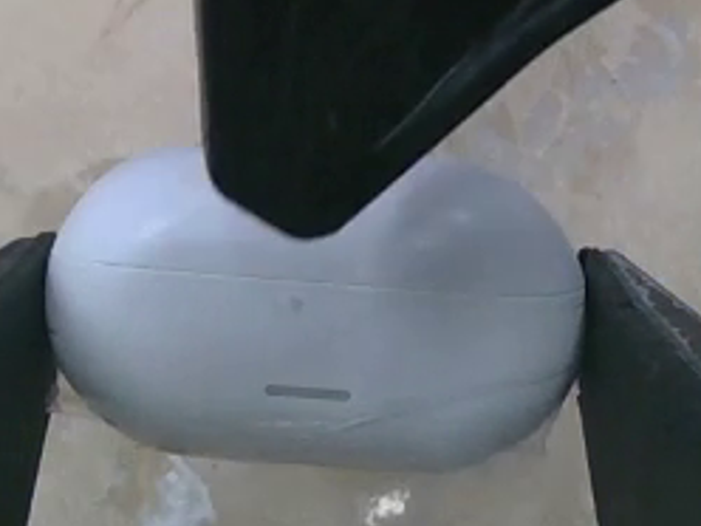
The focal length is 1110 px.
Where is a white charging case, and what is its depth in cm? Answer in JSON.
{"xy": [405, 340], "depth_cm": 12.8}
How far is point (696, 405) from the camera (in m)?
0.096
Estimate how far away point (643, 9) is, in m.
0.331
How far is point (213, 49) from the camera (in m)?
0.083
